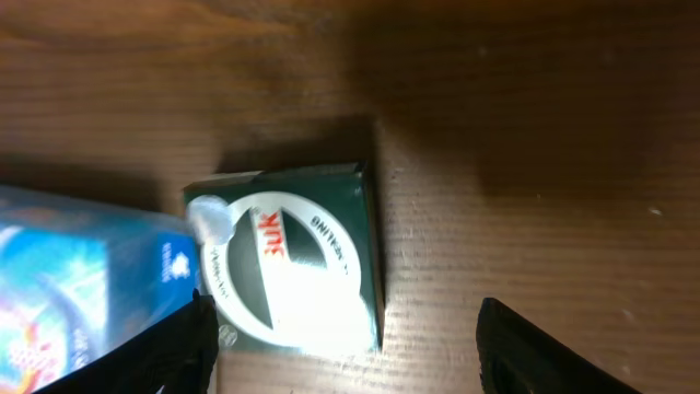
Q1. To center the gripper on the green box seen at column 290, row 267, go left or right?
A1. left

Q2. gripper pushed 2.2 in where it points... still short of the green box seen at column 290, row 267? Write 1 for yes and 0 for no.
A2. 0

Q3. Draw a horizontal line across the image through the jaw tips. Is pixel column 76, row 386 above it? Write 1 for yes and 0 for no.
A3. 0

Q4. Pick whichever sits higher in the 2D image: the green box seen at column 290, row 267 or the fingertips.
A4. the green box seen at column 290, row 267

